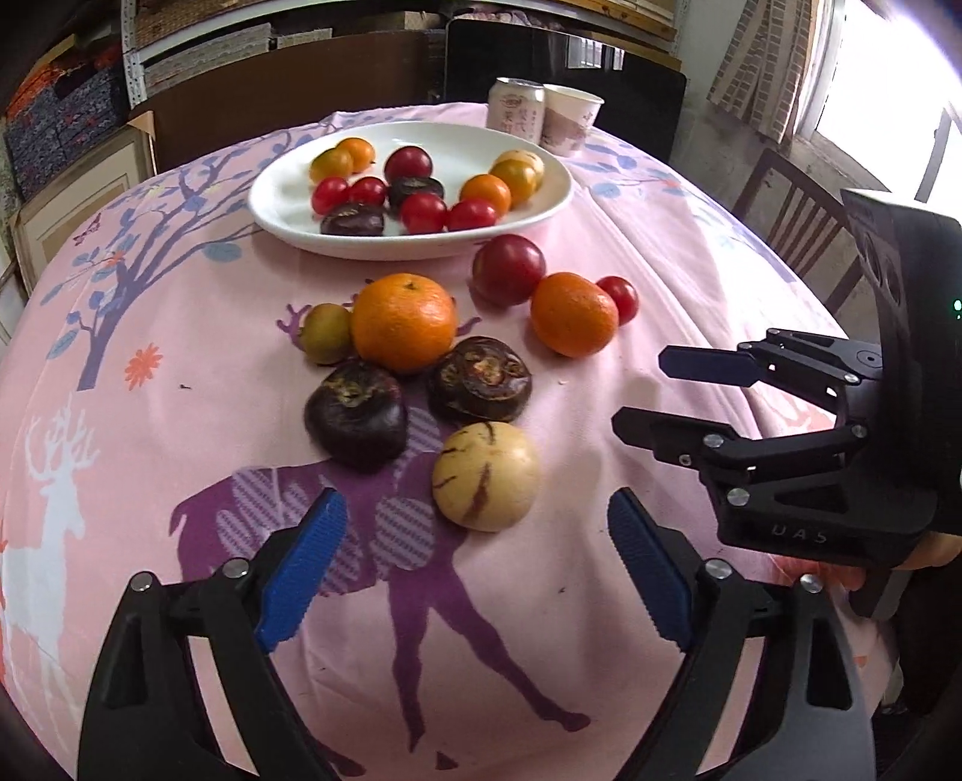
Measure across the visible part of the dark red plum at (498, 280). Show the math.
Physical size ≈ 4.2 cm
Edges: (482, 302), (530, 240)
Apparent size = √((530 − 482)² + (302 − 240)²) = 78 px
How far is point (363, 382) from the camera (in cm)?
14.4
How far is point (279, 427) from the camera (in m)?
0.149
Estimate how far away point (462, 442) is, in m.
0.126
